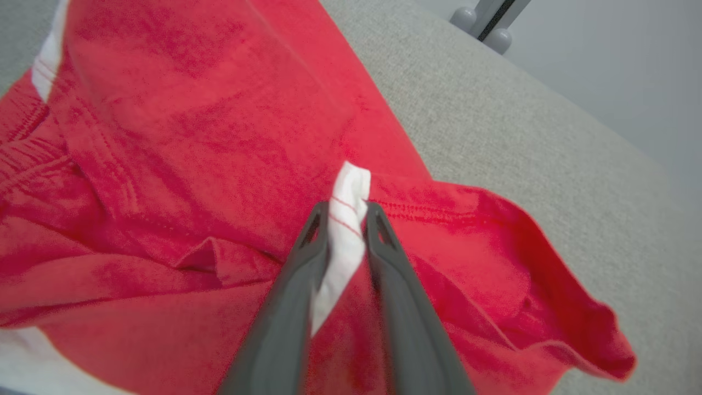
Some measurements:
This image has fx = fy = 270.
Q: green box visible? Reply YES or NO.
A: NO
